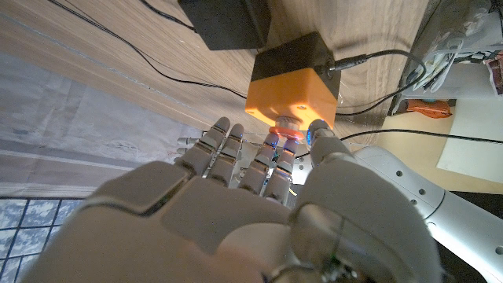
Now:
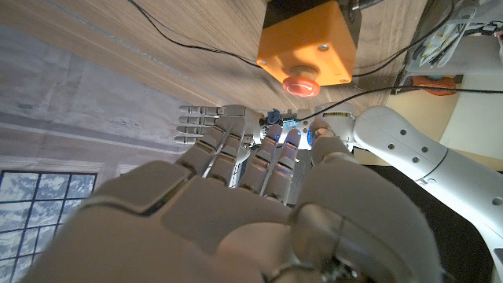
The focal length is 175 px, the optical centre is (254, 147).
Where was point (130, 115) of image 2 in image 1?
[126, 138]
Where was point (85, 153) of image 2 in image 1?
[77, 177]
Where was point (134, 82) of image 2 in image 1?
[133, 105]
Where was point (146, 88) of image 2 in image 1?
[145, 111]
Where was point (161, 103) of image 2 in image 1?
[159, 125]
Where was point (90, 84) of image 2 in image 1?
[89, 109]
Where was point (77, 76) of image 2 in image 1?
[76, 101]
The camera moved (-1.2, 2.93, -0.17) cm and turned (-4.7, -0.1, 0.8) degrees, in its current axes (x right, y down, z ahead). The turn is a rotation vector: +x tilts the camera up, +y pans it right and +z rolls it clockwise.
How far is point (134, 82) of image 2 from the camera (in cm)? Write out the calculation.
Match in image 1: (133, 105)
Lens distortion: small
With the camera's turn undone = (133, 105) rotated by (4.7, 0.1, -0.8) degrees = (130, 91)
Shift in y = 91 - 82 = 9 px, too small to triangulate
Depth by eye ≈ 60.8 cm
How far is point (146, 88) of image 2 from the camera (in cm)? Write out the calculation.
Match in image 1: (145, 111)
Lens distortion: small
With the camera's turn undone = (145, 111) rotated by (4.7, 0.1, -0.8) degrees = (143, 97)
Shift in y = 97 - 88 = 9 px, too small to triangulate
Depth by eye ≈ 64.3 cm
